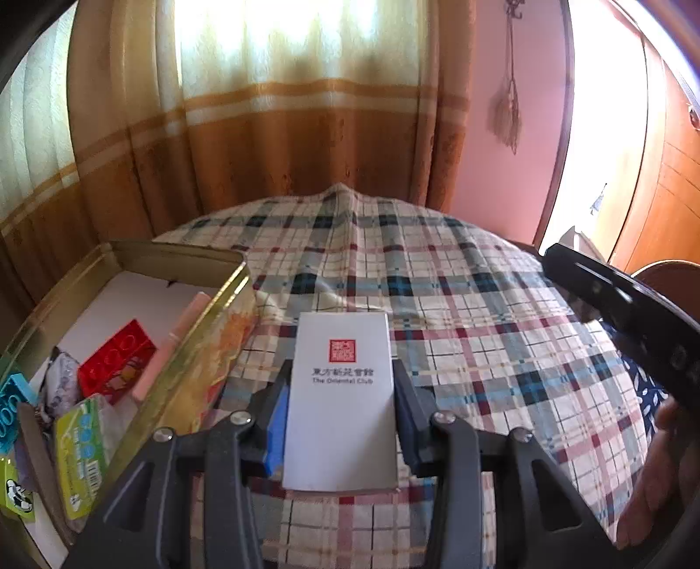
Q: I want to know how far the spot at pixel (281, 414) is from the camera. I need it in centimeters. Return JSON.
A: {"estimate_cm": 8.5}
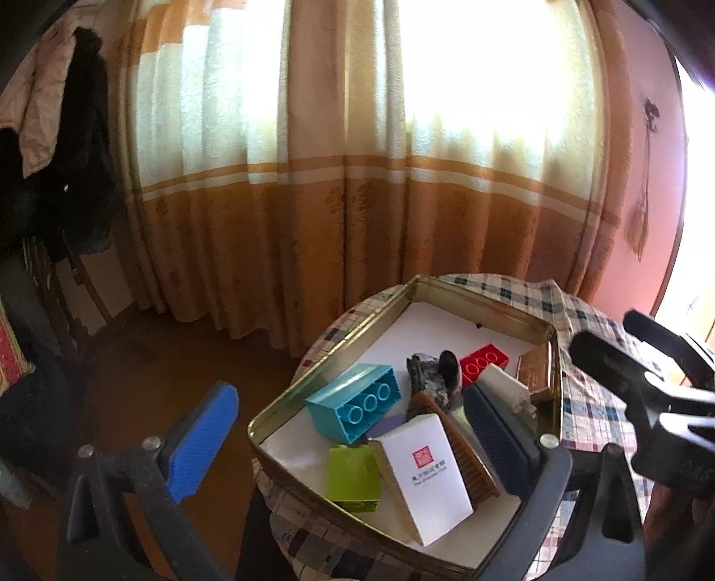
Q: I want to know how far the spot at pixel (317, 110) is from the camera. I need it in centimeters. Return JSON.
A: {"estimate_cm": 53.3}
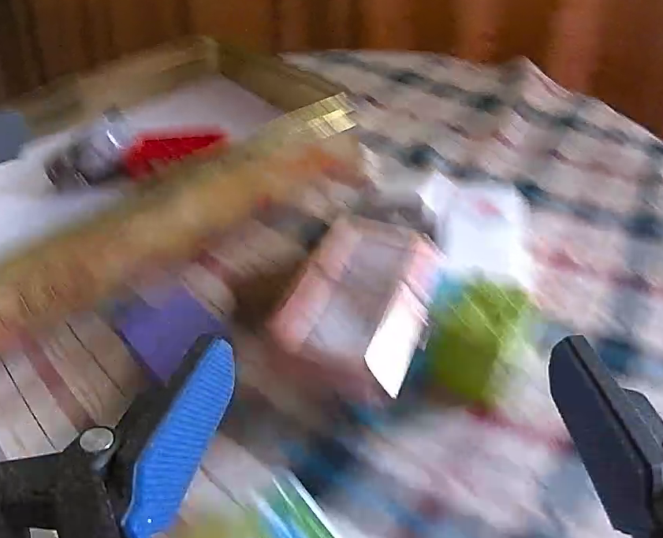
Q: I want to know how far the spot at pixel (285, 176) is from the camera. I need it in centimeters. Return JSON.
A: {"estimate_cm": 27.7}
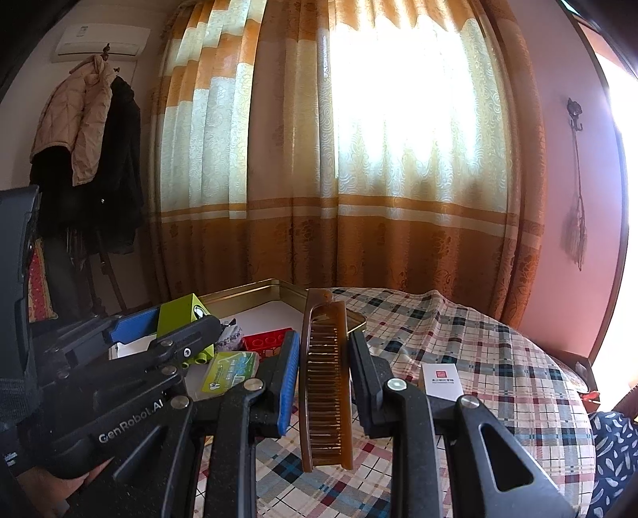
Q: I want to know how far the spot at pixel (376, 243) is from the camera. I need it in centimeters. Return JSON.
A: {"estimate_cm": 72.2}
